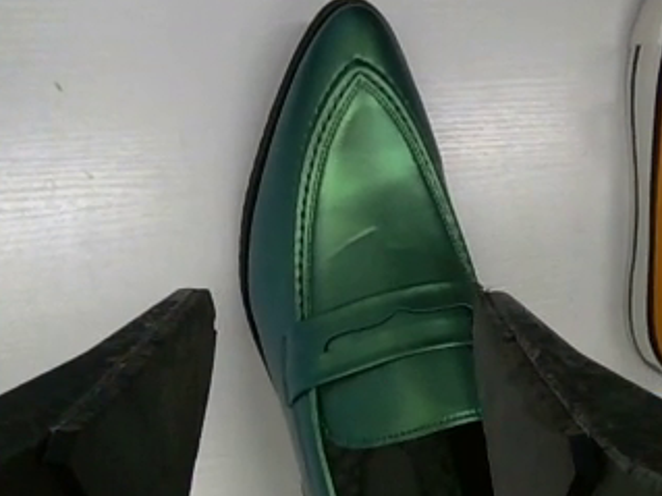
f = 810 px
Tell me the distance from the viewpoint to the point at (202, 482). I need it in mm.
398
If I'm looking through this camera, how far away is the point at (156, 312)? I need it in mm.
134
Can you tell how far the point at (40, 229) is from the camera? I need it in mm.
384
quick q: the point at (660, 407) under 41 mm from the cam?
No
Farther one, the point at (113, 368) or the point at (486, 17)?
point at (486, 17)
